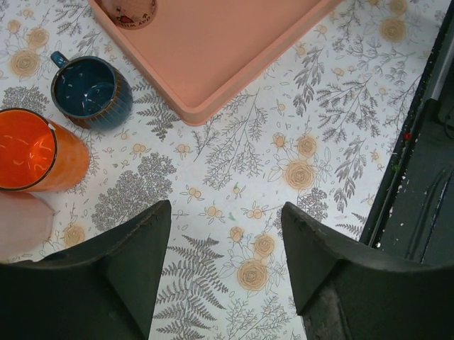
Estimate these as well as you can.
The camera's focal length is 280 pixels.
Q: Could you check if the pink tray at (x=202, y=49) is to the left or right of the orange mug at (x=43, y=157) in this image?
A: right
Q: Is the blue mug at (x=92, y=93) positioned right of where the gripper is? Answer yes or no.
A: no
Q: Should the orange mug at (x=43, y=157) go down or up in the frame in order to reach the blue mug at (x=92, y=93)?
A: up
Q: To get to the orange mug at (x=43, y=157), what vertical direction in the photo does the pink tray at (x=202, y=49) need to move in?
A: down
